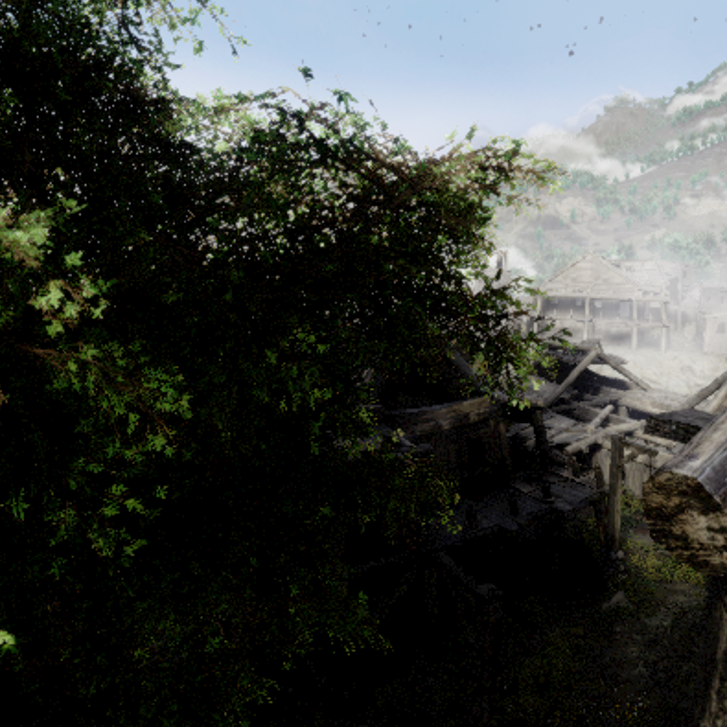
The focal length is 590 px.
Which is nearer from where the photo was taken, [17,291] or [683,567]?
[17,291]

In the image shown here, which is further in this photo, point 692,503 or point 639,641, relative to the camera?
point 639,641

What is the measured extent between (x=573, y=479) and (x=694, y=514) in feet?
56.2

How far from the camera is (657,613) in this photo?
52.2 feet

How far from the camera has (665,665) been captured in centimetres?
1360

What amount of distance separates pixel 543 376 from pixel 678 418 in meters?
36.0

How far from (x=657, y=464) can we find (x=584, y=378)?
15.1 m

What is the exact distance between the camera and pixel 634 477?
2653 centimetres

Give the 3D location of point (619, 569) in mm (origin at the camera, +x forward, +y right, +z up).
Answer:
(17734, 7898, -6224)

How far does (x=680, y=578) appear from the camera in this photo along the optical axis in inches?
710

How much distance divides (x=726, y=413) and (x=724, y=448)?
1.13ft

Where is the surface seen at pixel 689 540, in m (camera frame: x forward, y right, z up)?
(2.85, 1.64, -0.88)

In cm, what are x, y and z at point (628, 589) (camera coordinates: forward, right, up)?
(1781, 820, -686)

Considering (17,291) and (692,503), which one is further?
(17,291)

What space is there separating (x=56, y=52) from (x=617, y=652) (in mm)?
16157

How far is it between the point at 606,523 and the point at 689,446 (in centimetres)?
1806

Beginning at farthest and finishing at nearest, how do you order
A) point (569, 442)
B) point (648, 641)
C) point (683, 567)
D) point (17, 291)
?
point (569, 442)
point (683, 567)
point (648, 641)
point (17, 291)

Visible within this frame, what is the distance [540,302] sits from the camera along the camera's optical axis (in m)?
53.8

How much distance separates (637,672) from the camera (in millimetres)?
13527

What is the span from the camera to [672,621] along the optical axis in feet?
51.1

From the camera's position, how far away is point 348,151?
446 cm

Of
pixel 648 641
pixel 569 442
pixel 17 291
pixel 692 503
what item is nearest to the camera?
pixel 692 503

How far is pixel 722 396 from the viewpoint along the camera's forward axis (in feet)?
80.8
